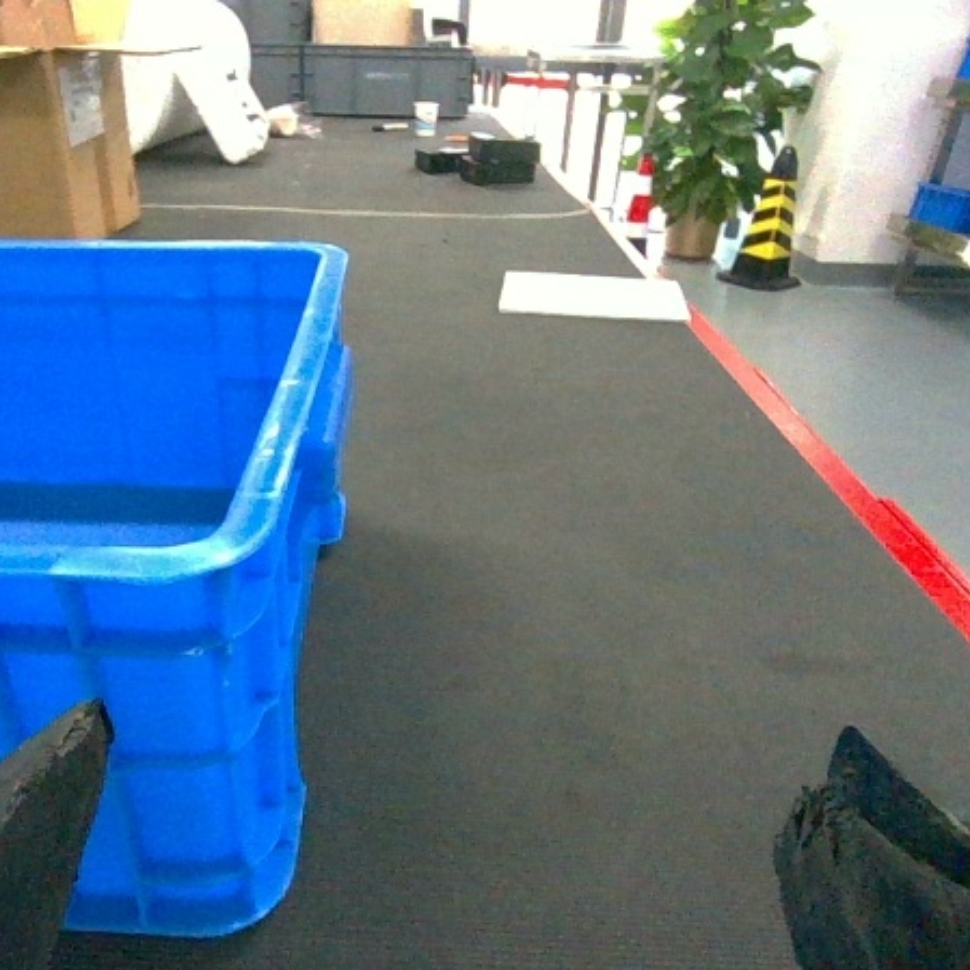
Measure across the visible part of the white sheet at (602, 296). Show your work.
True span ≈ 21.8 cm
Endpoints: (500, 291), (685, 301)
Span in the image = √((685 − 500)² + (301 − 291)²) = 185 px
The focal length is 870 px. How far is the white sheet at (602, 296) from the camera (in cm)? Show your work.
Distance from the camera = focal length × true span ÷ span in the image = 870 × 21.8 ÷ 185 = 102.5 cm
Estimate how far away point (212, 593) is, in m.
0.231
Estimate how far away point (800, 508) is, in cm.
60.8
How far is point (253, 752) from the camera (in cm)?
28.8
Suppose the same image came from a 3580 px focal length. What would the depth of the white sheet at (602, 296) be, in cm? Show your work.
Distance from the camera = focal length × true span ÷ span in the image = 3580 × 21.8 ÷ 185 = 421.9 cm
